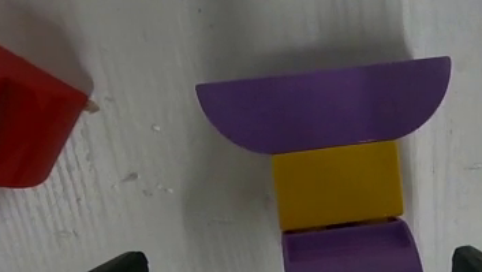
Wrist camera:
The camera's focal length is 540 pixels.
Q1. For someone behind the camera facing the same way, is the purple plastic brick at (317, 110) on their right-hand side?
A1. Yes

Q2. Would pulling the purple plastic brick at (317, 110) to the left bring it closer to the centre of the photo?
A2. Yes

